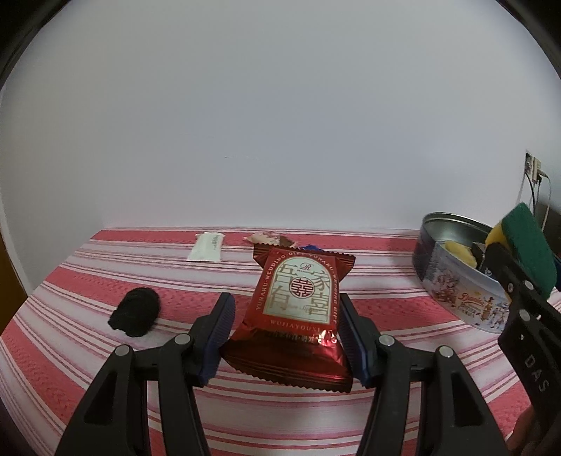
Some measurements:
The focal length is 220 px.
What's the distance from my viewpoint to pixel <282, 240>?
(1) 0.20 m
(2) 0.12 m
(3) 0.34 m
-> (3) 0.34 m
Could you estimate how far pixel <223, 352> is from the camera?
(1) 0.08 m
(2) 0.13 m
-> (1) 0.08 m
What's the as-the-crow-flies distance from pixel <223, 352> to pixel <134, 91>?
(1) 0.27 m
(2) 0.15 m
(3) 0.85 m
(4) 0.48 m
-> (4) 0.48 m
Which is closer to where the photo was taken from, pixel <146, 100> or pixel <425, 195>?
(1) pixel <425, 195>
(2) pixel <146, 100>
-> (2) pixel <146, 100>
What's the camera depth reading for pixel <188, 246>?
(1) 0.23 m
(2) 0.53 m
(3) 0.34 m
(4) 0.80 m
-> (3) 0.34 m
